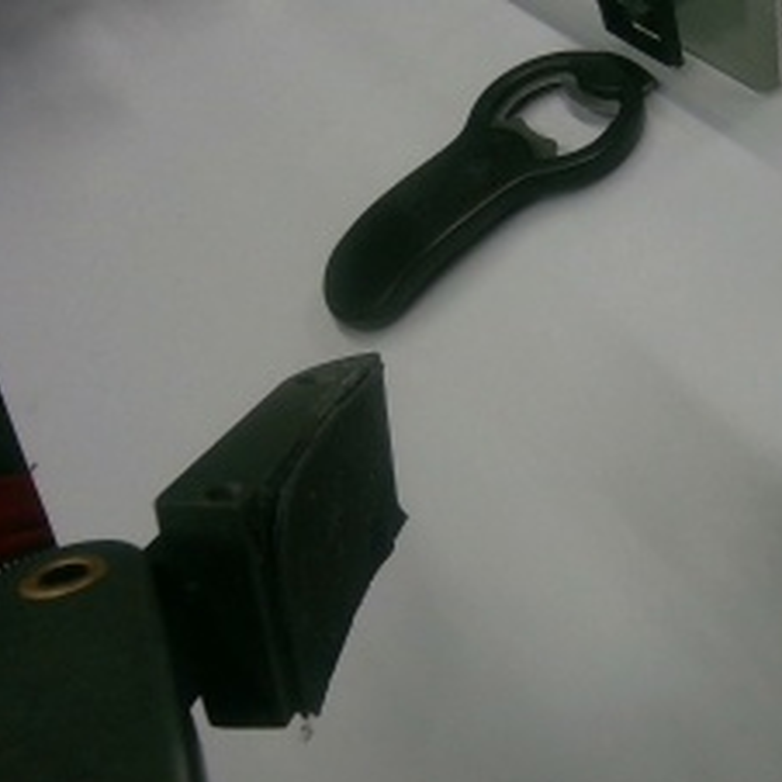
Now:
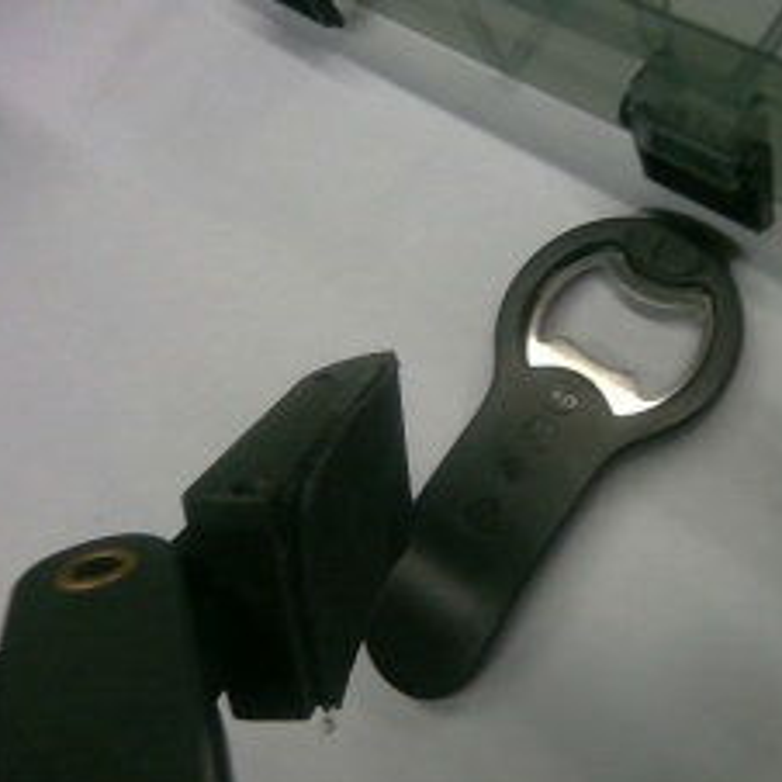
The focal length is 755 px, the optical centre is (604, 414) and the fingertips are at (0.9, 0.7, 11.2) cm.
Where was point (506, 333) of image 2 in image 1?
[479, 106]
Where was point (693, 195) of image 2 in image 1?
[633, 42]
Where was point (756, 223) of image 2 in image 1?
[669, 62]
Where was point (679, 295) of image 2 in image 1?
[603, 103]
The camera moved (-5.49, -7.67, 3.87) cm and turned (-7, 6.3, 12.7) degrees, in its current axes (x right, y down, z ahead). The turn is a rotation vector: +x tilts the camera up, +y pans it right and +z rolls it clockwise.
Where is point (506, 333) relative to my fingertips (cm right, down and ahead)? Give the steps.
Match in image 1: (479, 106)
Lens distortion: small
Corrected for the turn = (479, 106) rotated by (7, -6.3, -12.7) degrees = (300, 30)
Parallax in y = 30 - 333 = -303 px
Pixels from centre = 30 - 414 = -384 px
Depth = (focal length · move down - pixels from centre · move ahead) / parallax = (755 · (-7.67) - (-384) · 3.87) / (-303) = (-5790.85 - (-1486.08)) / (-303) = -4304.77 / (-303) = 14.2 cm
Right of the camera = (x - centre x) · depth / focal length = (506 - 604) · 14.2 / 755 = -1.8 cm
Down from the camera = (y - centre y) · depth / focal length = (333 - 414) · 14.2 / 755 = -1.5 cm
Offset = (right, down, depth) - fingertips = (-1.8, -1.5, 14.2) - (0.9, 0.7, 11.2) = (-2.7, -2.2, 3.0) cm
Between the fingers? no
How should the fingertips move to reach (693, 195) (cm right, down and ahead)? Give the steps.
Match in image 1: (633, 42)
Lens distortion: small
Corrected for the turn = (633, 42) rotated by (7, -6.3, -12.7) degrees = (449, -71)
Parallax in y = -71 - 195 = -266 px
Pixels from centre = -71 - 414 = -485 px
Depth = (focal length · move down - pixels from centre · move ahead) / parallax = (755 · (-7.67) - (-485) · 3.87) / (-266) = (-5790.85 - (-1876.95)) / (-266) = -3913.9 / (-266) = 14.7 cm
Right of the camera = (x - centre x) · depth / focal length = (693 - 604) · 14.7 / 755 = 1.7 cm
Down from the camera = (y - centre y) · depth / focal length = (195 - 414) · 14.7 / 755 = -4.3 cm
Offset = (right, down, depth) - fingertips = (1.7, -4.3, 14.7) - (0.9, 0.7, 11.2) = (0.8, -5.0, 3.5) cm
Between the fingers? no
